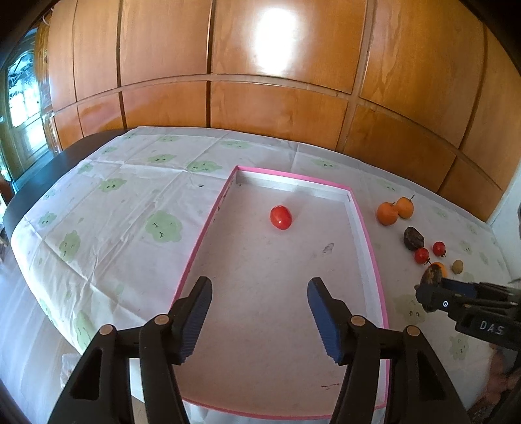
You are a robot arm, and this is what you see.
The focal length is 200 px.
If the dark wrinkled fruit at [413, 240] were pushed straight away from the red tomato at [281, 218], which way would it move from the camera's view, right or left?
right
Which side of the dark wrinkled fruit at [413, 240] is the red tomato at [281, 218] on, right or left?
left
